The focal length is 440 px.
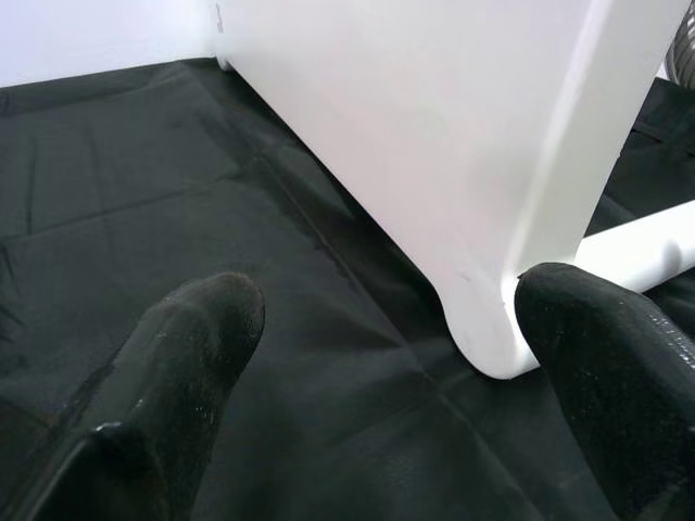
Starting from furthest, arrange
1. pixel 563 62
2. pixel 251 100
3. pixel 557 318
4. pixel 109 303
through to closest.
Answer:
pixel 251 100, pixel 109 303, pixel 563 62, pixel 557 318

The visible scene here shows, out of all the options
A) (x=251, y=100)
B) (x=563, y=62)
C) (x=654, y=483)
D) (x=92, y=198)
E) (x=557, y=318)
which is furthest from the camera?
(x=251, y=100)

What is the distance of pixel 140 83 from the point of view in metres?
0.463

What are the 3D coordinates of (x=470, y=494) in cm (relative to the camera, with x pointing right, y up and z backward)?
(4.2, -8.3, -15.5)

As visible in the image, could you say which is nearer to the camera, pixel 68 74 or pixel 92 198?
pixel 92 198

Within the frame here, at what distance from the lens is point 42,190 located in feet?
1.046

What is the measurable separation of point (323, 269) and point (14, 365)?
0.150m

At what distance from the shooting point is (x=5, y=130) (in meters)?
0.402

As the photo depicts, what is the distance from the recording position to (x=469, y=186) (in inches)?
6.31

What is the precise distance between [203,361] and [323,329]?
0.142m

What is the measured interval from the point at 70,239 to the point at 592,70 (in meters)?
0.286

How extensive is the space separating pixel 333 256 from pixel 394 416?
10.2 cm

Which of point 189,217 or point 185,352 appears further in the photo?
point 189,217

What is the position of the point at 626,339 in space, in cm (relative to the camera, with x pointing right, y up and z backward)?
(4.2, -1.2, -6.8)

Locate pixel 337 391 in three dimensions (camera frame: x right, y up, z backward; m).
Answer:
(-0.006, -0.056, -0.185)

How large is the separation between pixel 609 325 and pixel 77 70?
0.529m

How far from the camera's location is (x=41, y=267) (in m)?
0.251

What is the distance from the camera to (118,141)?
0.376 metres

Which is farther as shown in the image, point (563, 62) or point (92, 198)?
point (92, 198)

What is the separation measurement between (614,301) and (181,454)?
73 mm

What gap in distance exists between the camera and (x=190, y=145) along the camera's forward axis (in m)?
0.366

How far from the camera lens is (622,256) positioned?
0.199m

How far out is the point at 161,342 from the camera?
0.066 metres
